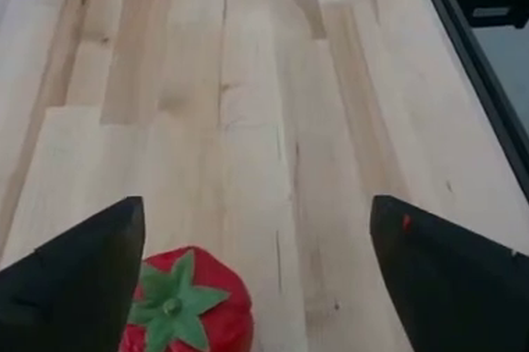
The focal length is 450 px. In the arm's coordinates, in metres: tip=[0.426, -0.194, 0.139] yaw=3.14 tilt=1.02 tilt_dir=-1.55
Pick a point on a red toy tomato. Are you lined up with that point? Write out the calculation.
Red toy tomato: at (185, 342)
Where the gripper would land if lowered straight down: (256, 334)
Error right in the image: about -0.028 m
Error up in the image: about -0.007 m
Image right, in the arm's axes = (cos(yaw), sin(yaw)) = (cos(3.14), sin(3.14)) = (-1.000, 0.002)
Image up, in the arm's axes = (-sin(yaw), cos(yaw)) = (-0.002, -1.000)
Move = error right * image right + error up * image up = -0.028 * (-1.000, 0.002) + (-0.007) * (-0.002, -1.000) = (0.028, 0.007) m
New position = tip + move = (0.426, -0.194) + (0.028, 0.007) = (0.454, -0.187) m
Length of the move = sqrt(0.028^2 + 0.007^2) = 0.029 m
Lined up (within 0.02 m)? 0.029 >= 0.02, so no
